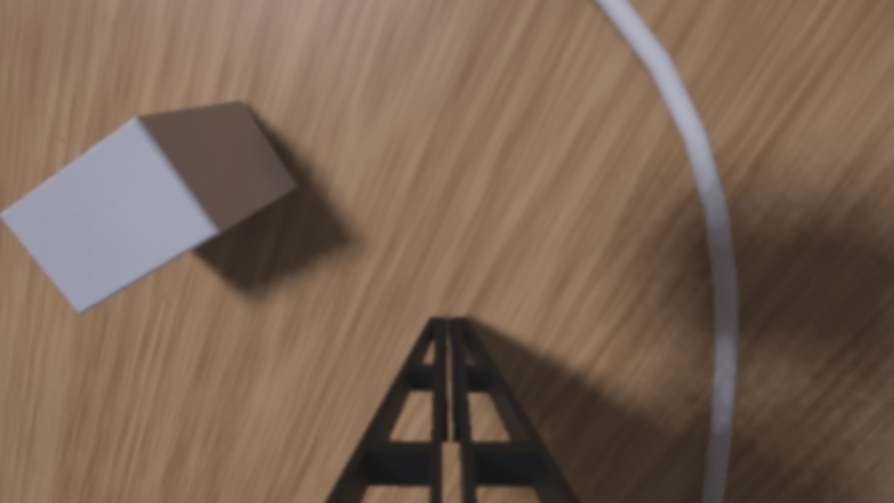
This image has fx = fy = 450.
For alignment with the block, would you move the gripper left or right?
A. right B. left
B.

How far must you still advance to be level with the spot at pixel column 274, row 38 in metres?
0.010 meters

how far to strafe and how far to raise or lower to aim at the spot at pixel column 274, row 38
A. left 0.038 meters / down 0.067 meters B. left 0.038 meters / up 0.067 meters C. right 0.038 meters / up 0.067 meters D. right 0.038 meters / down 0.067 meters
B.

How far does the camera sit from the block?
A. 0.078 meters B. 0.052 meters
A.

